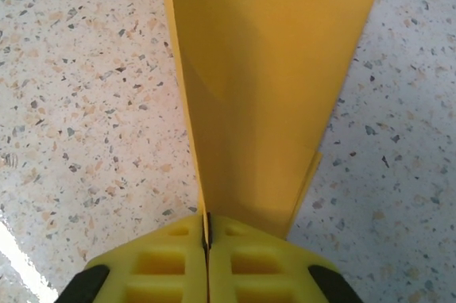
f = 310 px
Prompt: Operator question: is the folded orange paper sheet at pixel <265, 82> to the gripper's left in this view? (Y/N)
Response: N.

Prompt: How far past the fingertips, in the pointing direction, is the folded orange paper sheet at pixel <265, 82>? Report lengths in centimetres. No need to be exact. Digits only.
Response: 4

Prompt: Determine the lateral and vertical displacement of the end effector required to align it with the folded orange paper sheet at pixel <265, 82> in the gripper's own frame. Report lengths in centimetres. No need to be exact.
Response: right by 2 and up by 3

